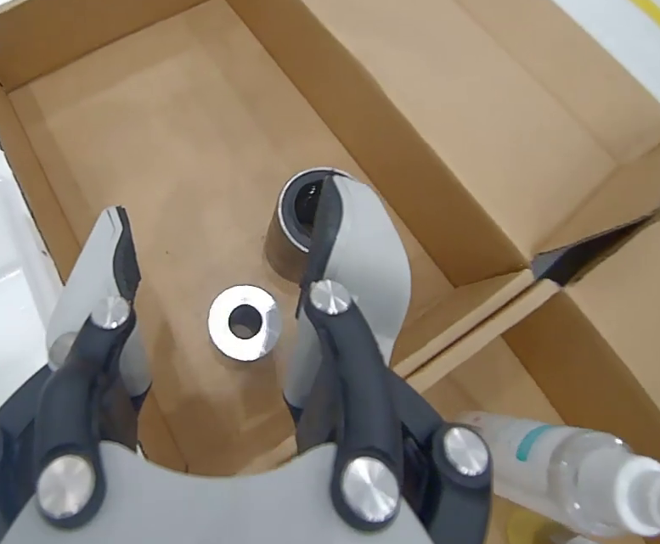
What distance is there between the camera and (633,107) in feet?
1.214

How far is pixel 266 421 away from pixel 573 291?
18.1 centimetres

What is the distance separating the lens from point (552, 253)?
0.771 feet

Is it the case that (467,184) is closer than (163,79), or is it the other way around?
(467,184)

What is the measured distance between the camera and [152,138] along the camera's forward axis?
0.893ft

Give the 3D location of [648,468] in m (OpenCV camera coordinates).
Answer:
(0.108, 0.067, 0.164)

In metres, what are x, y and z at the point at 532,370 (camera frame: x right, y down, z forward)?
(0.123, 0.060, 0.291)

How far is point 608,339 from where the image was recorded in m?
0.237

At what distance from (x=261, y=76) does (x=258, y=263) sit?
0.152 meters

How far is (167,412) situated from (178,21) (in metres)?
0.299

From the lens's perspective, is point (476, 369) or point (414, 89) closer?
point (414, 89)

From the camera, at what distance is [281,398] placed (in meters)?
0.258

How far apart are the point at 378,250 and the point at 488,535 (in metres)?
0.235

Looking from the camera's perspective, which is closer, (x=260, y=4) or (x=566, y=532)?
(x=566, y=532)

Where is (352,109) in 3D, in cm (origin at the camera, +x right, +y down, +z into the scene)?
(1.5, -10.9, 27.4)

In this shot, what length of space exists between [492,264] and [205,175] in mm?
190

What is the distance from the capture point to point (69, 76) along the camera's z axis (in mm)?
266

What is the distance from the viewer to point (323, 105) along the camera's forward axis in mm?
295

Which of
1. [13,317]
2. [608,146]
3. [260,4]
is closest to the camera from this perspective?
[13,317]

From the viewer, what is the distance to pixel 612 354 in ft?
0.778

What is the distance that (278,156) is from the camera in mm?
290

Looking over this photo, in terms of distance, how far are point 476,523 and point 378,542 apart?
0.067 feet

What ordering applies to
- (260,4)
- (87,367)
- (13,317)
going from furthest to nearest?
(260,4), (13,317), (87,367)
